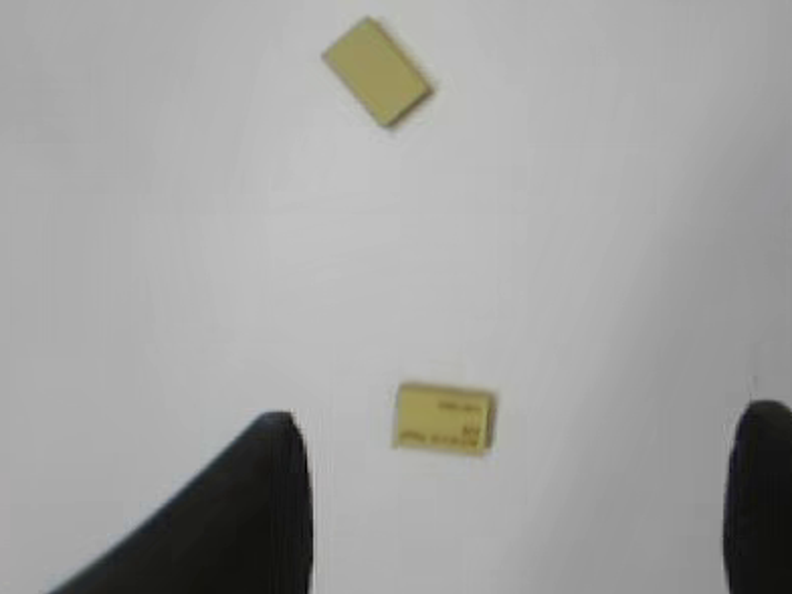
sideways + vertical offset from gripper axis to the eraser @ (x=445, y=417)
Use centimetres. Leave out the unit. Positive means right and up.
[-2.3, -11.0]
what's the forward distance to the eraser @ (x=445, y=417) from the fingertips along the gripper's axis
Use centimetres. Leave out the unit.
18.8
